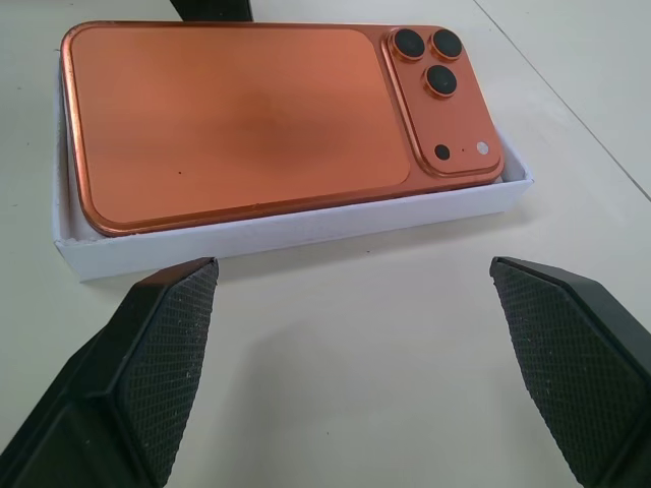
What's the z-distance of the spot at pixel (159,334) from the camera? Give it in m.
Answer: 0.067 m
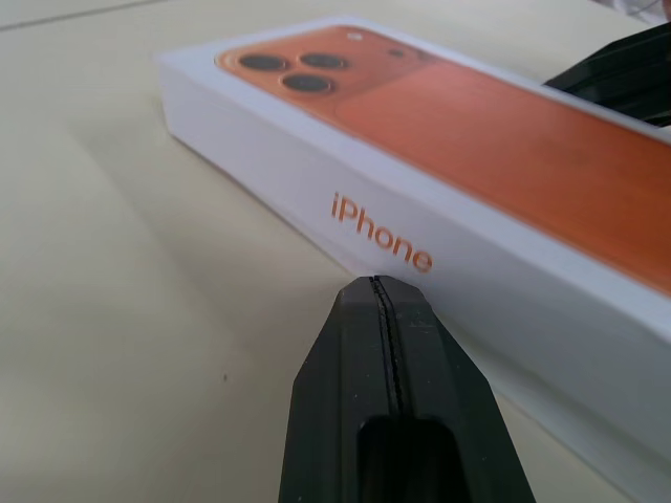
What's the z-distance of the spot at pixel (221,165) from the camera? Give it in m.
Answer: 0.128 m
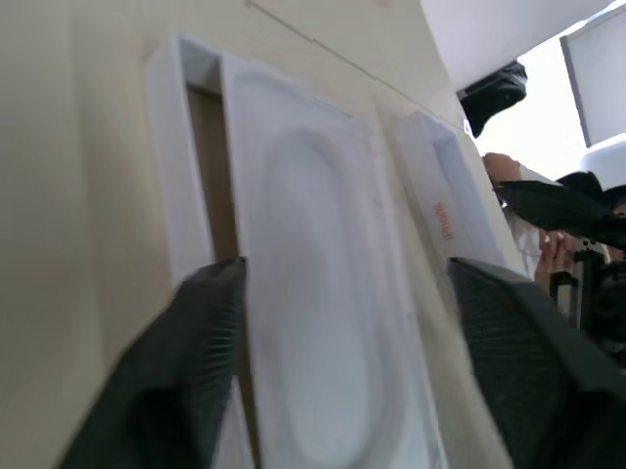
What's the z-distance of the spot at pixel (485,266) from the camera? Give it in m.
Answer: 0.093 m
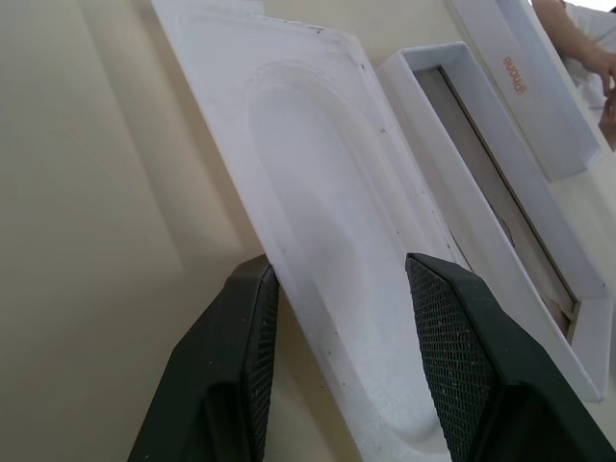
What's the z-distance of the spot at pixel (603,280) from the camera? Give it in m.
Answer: 0.243 m
